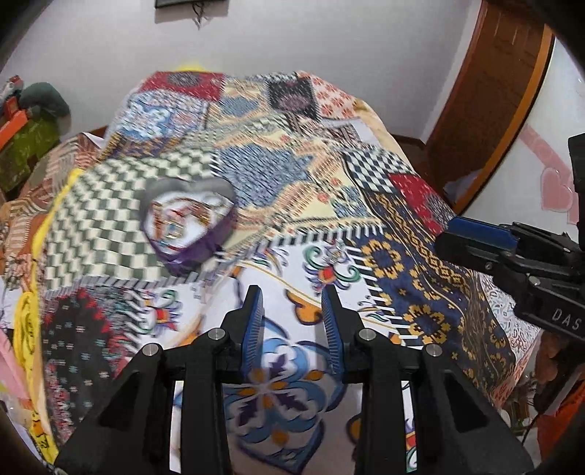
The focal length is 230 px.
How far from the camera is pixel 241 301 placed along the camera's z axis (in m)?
0.146

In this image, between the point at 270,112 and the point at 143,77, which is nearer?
the point at 270,112

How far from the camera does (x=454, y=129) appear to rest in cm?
141.5

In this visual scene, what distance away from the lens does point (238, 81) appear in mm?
556

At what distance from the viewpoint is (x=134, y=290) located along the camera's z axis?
157 mm

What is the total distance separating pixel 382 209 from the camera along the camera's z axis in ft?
0.861

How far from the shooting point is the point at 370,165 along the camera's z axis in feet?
1.086

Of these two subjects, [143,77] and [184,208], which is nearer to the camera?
[184,208]

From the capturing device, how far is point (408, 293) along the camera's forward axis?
168mm

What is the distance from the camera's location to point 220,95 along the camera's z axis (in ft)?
1.716

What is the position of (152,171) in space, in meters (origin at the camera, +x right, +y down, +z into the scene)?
(-0.175, -0.079, 0.231)

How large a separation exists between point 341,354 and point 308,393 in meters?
0.056

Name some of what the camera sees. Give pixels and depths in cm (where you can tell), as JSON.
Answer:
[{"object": "patchwork bedspread", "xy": [293, 175], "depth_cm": 25.8}, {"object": "purple heart-shaped jewelry box", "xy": [188, 227], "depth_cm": 18.7}, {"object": "wooden door", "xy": [490, 110]}]

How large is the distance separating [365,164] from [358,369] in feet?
1.020

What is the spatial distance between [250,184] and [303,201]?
80 mm

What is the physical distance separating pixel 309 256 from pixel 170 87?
584 millimetres

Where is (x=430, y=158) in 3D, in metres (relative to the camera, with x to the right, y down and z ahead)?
(1.302, -0.738, 1.765)

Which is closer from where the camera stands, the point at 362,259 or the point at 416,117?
the point at 362,259
